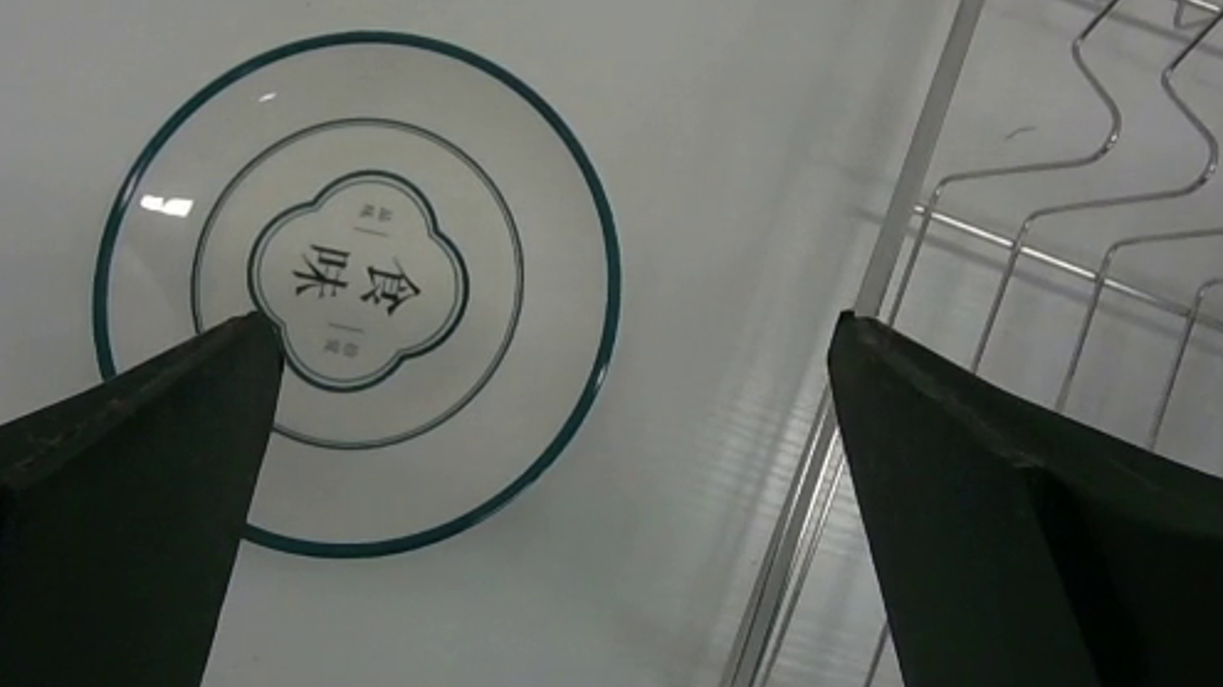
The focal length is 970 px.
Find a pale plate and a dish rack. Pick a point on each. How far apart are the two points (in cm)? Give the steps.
Pale plate: at (376, 191), depth ≈ 35.4 cm
Dish rack: at (1130, 216), depth ≈ 35.1 cm
Gap across the image ≈ 27.5 cm
Depth gap = 35.4 − 35.1 = 0.3 cm
Distance = √(gap across the image² + depth gap²) = √(27.5² + 0.3²) = 27.5 cm
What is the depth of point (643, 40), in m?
0.369
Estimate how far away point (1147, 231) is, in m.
0.349
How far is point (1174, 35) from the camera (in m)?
0.366
